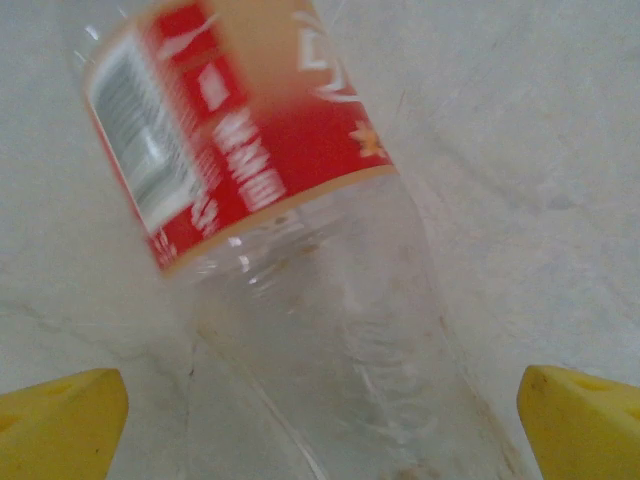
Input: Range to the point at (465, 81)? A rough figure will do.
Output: 14 cm
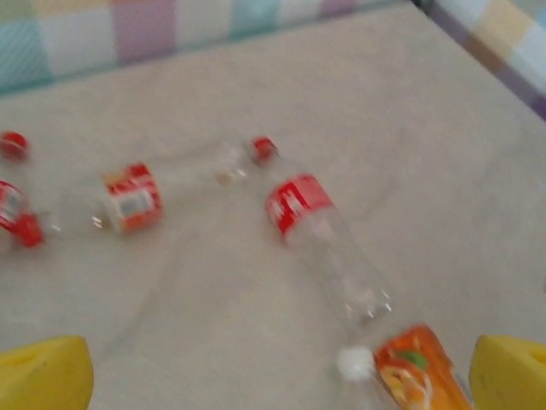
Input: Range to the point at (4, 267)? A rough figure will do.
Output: 44 cm
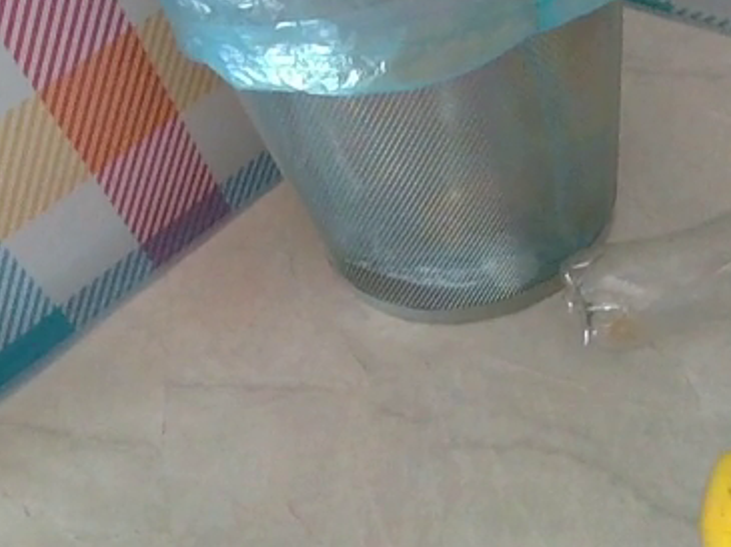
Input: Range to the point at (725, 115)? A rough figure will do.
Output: 58 cm
